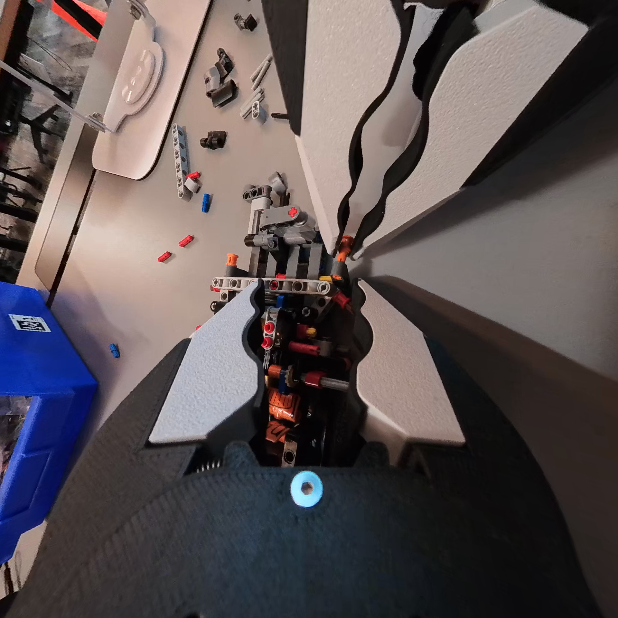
Give the depth of the half-built lego model at (x=294, y=334) relative to the camera. A rough figure will do.
5 in
Depth of pixel (x=512, y=332) from the viewer? A rough figure will do.
5 in
How far is pixel (x=224, y=6) from where the picture was taken? A rough figure will do.
10 in
Is it pixel (x=579, y=188) or pixel (x=195, y=434) that's closer to the camera?
Pixel (x=195, y=434)
